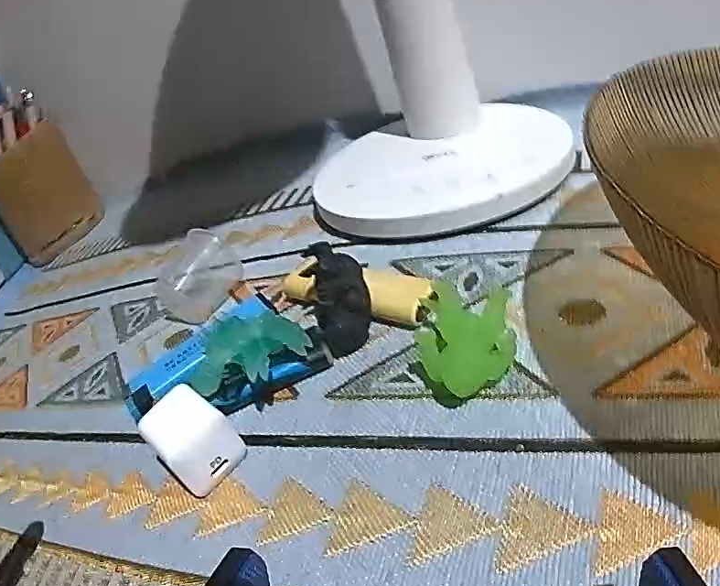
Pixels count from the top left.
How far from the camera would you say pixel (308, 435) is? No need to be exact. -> Somewhere near 0.20 meters.
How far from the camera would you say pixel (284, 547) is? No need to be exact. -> Somewhere near 0.17 meters.
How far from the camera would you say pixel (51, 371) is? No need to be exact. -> Somewhere near 0.32 meters.
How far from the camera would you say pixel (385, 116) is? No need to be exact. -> Somewhere near 0.43 meters.
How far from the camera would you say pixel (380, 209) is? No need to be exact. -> Somewhere near 0.29 meters.
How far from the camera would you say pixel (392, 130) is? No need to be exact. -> Somewhere near 0.38 meters.
